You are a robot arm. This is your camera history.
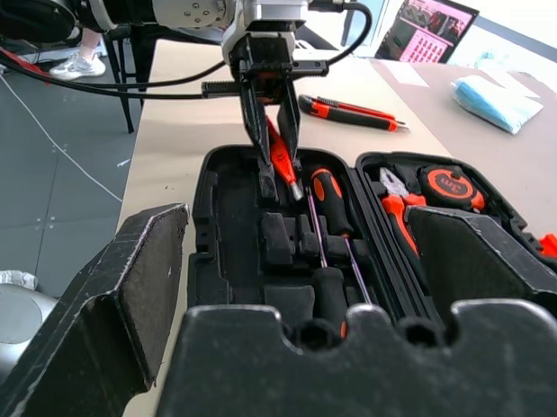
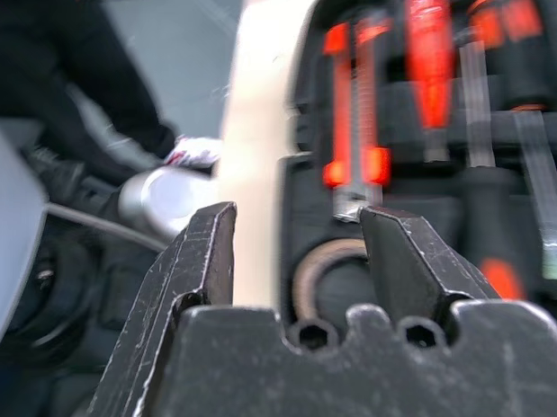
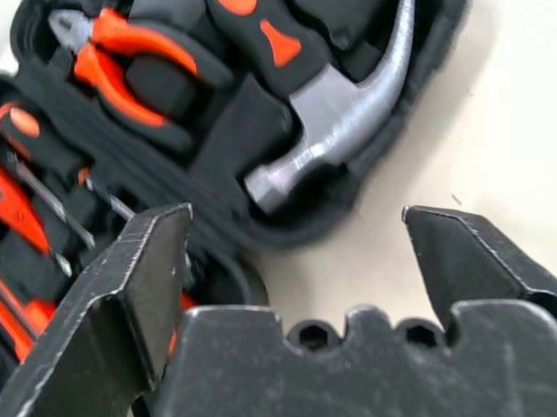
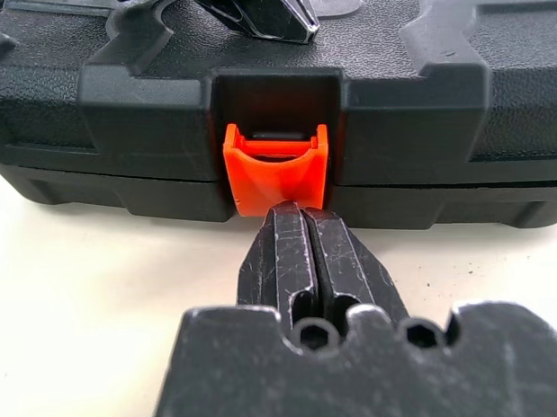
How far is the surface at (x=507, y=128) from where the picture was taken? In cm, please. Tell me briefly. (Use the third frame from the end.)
The camera depth at the surface at (x=507, y=128) is 17.2 centimeters.

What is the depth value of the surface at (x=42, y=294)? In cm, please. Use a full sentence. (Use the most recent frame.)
The z-distance from the camera to the surface at (x=42, y=294) is 12.6 centimeters.

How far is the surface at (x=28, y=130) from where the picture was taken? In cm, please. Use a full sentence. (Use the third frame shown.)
The z-distance from the camera to the surface at (x=28, y=130) is 19.8 centimeters.

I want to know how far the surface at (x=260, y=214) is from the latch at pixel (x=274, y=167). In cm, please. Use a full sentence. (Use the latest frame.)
The estimated distance from the latch at pixel (x=274, y=167) to the surface at (x=260, y=214) is 2.1 centimeters.

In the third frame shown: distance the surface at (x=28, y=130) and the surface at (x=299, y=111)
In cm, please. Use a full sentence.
The actual distance between the surface at (x=28, y=130) and the surface at (x=299, y=111) is close to 15.7 centimeters.

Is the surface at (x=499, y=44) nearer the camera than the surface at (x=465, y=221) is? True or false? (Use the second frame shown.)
false

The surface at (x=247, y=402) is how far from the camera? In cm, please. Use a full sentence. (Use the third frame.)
The z-distance from the camera to the surface at (x=247, y=402) is 3.9 centimeters.

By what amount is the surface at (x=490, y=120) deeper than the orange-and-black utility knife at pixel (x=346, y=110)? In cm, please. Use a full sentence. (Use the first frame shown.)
Taking the orange-and-black utility knife at pixel (x=346, y=110) as the reference, the surface at (x=490, y=120) is farther away by 7.5 centimeters.

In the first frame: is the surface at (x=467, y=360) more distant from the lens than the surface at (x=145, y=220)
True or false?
false

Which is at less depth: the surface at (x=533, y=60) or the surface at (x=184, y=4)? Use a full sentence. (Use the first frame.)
Of the surface at (x=533, y=60) and the surface at (x=184, y=4), nearest the camera position is the surface at (x=184, y=4).

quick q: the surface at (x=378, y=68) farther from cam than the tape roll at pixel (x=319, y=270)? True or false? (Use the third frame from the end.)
true

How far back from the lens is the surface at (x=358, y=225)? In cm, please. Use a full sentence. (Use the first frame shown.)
Looking through the camera, the surface at (x=358, y=225) is about 29.9 centimeters away.

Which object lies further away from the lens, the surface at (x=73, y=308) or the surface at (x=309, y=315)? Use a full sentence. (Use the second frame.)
Between the surface at (x=73, y=308) and the surface at (x=309, y=315), the one lying at greater depth is the surface at (x=73, y=308).

